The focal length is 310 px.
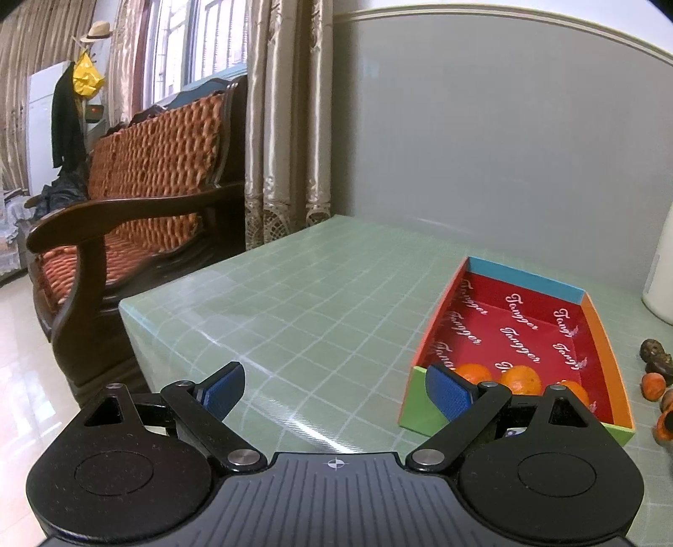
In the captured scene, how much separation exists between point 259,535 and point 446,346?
0.947 ft

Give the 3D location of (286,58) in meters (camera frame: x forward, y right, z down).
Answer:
(0.583, -0.116, -0.545)

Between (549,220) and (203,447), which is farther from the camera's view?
(549,220)

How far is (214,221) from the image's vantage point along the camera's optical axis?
2.632 feet

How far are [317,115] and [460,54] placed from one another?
1.216ft

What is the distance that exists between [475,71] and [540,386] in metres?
0.64

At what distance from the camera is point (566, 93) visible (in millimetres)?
409

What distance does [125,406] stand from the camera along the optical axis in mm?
71

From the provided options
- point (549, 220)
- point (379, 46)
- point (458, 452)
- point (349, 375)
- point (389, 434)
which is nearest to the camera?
point (458, 452)

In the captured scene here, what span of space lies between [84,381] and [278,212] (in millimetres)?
632

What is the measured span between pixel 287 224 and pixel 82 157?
1.93m

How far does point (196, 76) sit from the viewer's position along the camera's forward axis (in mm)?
1130

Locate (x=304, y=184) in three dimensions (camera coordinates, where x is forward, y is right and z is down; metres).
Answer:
(0.780, -0.080, -0.276)

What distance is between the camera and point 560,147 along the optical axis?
46.6 centimetres

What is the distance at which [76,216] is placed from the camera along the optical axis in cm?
43.8

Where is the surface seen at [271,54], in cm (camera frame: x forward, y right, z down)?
(57.4, -14.9, -55.3)

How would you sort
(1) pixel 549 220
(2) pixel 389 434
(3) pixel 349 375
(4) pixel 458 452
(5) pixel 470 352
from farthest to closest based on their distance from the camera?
(1) pixel 549 220 → (5) pixel 470 352 → (3) pixel 349 375 → (2) pixel 389 434 → (4) pixel 458 452

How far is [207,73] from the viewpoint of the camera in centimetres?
114.7

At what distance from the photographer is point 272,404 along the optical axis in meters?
0.23

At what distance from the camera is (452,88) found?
0.55 meters

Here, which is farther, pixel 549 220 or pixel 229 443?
pixel 549 220

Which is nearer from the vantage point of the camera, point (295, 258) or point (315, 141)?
point (295, 258)

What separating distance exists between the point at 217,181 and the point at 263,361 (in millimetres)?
687
